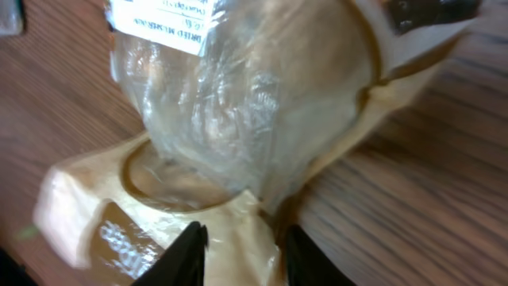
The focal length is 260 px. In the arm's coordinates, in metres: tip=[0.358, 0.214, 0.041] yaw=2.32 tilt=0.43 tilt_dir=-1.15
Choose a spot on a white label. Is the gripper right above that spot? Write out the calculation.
White label: at (148, 14)
Where the gripper would land: (282, 191)
Gap right in the image ~ -0.045 m
Gap up in the image ~ 0.078 m
Image right, in the arm's axes = (cos(yaw), sin(yaw)) = (cos(2.32), sin(2.32)) = (-0.681, 0.732)
Image up, in the arm's axes = (-sin(yaw), cos(yaw)) = (-0.732, -0.681)
Move = gap right * image right + gap up * image up = -0.045 * (-0.681, 0.732) + 0.078 * (-0.732, -0.681) = (-0.026, -0.086) m
New position = tip + move = (0.358, 0.214) + (-0.026, -0.086) = (0.332, 0.128) m
Length of the move = sqrt((-0.026)**2 + (-0.086)**2) = 0.090 m
Lined up (within 0.02 m)? 0.090 >= 0.02, so no
